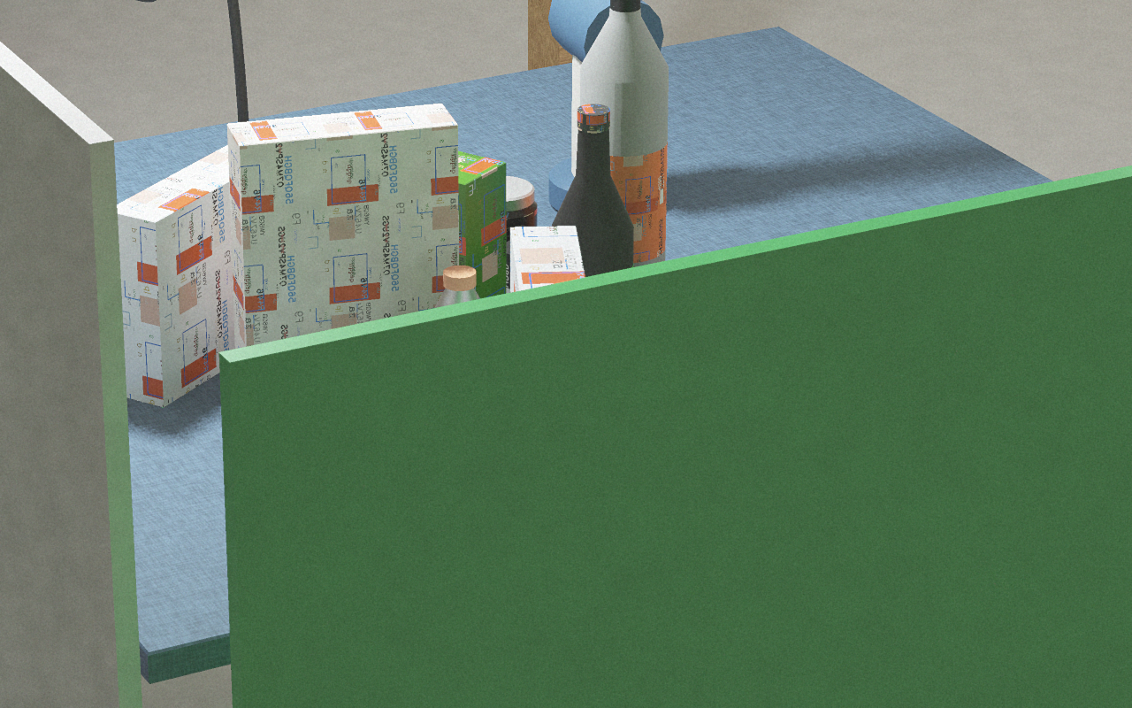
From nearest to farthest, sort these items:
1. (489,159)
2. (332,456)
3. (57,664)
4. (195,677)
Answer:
(332,456), (57,664), (489,159), (195,677)

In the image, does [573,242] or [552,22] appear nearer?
[573,242]

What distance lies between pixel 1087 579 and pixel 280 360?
83.5 cm

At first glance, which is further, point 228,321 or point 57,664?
point 228,321

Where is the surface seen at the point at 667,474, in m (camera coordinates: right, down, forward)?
(0.080, 0.096, 2.808)

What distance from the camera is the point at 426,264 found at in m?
3.290

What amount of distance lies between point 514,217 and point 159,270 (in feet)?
1.367

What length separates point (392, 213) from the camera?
3.259m

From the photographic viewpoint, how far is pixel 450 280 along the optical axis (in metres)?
3.226

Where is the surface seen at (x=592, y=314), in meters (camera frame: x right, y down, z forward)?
(0.020, -0.030, 2.715)

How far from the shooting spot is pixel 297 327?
3279 millimetres

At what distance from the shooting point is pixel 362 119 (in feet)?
10.673

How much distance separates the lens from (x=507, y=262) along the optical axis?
3.498 m

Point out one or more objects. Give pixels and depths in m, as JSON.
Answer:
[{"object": "box", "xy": [340, 219], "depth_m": 3.247}]

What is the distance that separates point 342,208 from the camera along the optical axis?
3243 millimetres

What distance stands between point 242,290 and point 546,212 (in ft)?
1.987

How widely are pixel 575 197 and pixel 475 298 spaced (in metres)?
0.130

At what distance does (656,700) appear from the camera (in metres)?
2.889
